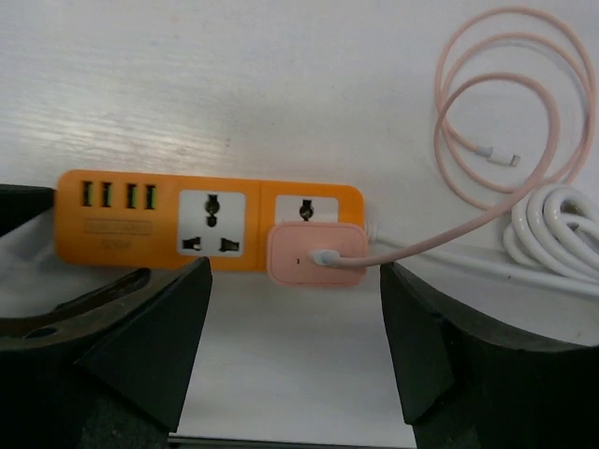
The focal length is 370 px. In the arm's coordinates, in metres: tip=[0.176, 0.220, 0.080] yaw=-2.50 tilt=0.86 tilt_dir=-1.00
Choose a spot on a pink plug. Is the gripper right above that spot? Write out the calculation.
Pink plug: at (294, 240)
Spot straight below the gripper: (293, 267)
Gap right in the image ≈ 0.001 m
Gap up in the image ≈ 0.011 m
Image right, in the arm's axes = (cos(yaw), sin(yaw)) = (cos(-2.50), sin(-2.50)) = (-0.801, -0.598)
Image up, in the arm's axes = (-sin(yaw), cos(yaw)) = (0.598, -0.801)
Move = gap right × image right + gap up × image up = 0.001 × (-0.801, -0.598) + 0.011 × (0.598, -0.801) = (0.006, -0.009) m
Target = tip + move = (0.176, 0.220) + (0.006, -0.009) = (0.182, 0.211) m
Distance to move = √(0.006² + (-0.009)²) = 0.011 m
Lined up (within 0.02 m)? 0.011 < 0.02, so yes
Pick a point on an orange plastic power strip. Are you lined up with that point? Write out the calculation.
Orange plastic power strip: at (117, 219)
Spot straight below the gripper: (293, 267)
Gap right in the image ≈ -0.088 m
Gap up in the image ≈ 0.019 m
Image right, in the arm's axes = (cos(yaw), sin(yaw)) = (cos(-2.50), sin(-2.50)) = (-0.801, -0.598)
Image up, in the arm's axes = (-sin(yaw), cos(yaw)) = (0.598, -0.801)
Move = gap right × image right + gap up × image up = -0.088 × (-0.801, -0.598) + 0.019 × (0.598, -0.801) = (0.082, 0.037) m
Target = tip + move = (0.176, 0.220) + (0.082, 0.037) = (0.258, 0.257) m
Distance to move = √(0.082² + 0.037²) = 0.090 m
Lined up (within 0.02 m)? 0.090 ≥ 0.02, so no
